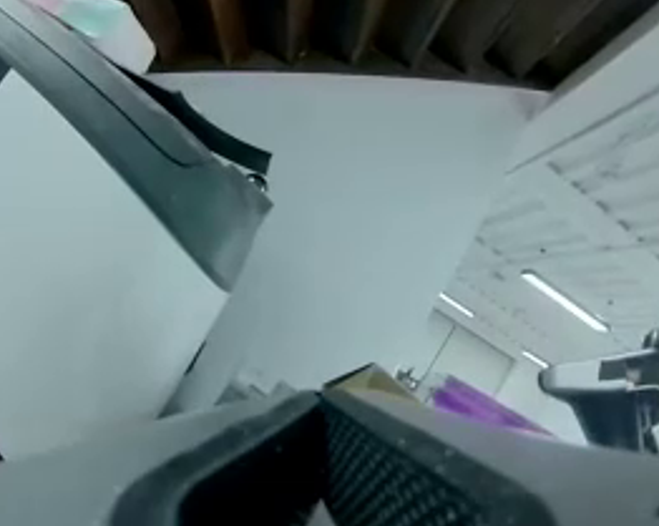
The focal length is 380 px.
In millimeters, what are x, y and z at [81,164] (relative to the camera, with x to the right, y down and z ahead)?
(-187, -69, 247)

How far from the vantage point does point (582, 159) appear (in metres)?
2.108

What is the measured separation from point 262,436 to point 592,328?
5020 mm

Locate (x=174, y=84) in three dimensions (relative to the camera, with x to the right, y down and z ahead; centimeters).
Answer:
(-67.9, -76.9, 146.2)

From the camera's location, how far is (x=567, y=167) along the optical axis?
2259 millimetres

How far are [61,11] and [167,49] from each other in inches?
49.63

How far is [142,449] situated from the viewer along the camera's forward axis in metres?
0.079

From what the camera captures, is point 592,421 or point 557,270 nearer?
point 592,421

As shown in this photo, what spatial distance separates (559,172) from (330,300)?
1932 millimetres

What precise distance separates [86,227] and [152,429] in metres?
0.228

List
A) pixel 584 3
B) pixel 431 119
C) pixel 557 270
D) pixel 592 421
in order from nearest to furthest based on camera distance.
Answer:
pixel 592 421 → pixel 584 3 → pixel 431 119 → pixel 557 270

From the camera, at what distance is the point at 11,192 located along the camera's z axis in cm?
22.8

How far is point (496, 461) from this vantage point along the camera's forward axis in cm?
7.3

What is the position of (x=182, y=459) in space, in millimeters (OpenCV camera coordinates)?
(-31, 43, 76)

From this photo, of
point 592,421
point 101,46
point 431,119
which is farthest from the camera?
point 431,119

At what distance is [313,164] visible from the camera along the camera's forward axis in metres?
1.546

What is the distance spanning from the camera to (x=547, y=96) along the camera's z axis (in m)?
1.681

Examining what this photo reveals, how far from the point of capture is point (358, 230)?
1.578 metres

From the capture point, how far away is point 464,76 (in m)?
1.596

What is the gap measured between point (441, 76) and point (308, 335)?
130.5 cm

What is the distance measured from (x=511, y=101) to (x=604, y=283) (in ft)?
8.097

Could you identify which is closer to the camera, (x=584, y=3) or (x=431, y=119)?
(x=584, y=3)
